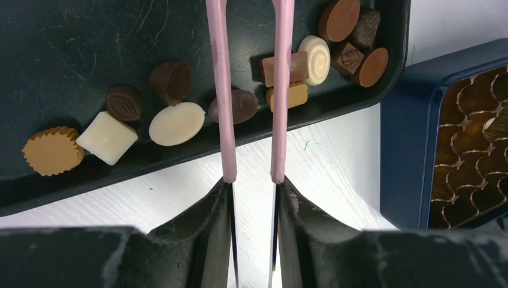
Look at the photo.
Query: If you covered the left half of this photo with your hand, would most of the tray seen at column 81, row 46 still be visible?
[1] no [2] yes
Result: [1] no
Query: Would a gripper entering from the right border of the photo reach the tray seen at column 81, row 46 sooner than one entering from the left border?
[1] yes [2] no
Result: [2] no
